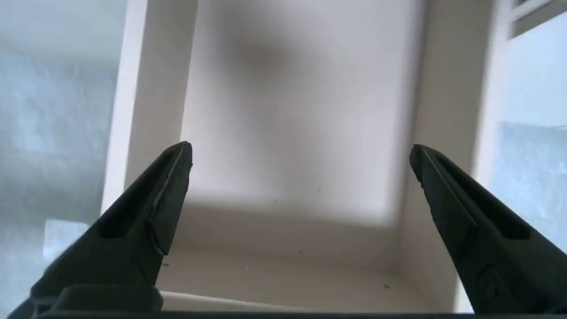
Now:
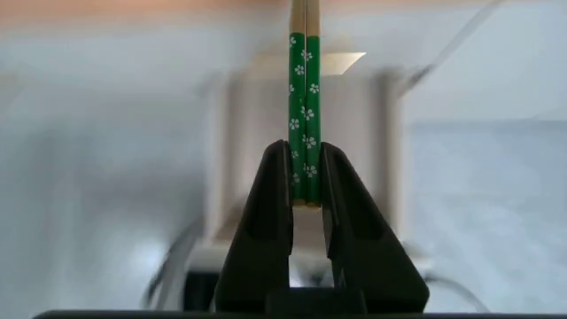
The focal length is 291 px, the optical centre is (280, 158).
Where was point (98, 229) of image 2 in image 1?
out of view
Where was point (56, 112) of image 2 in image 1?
out of view
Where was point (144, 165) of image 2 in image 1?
[44, 125]
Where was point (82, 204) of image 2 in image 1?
out of view
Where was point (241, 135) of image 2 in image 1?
[189, 91]
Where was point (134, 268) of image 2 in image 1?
[13, 272]
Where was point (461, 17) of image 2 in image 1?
out of view
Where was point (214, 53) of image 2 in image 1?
out of view
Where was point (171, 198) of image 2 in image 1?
[81, 177]
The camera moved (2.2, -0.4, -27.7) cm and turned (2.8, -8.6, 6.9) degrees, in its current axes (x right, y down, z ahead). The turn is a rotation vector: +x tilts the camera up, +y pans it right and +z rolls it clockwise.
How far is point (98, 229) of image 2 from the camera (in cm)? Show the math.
Match in image 1: out of view, so can't triangulate
Depth ≈ 117.2 cm
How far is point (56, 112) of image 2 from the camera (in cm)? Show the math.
Match in image 1: out of view, so can't triangulate
Depth ≈ 81.4 cm
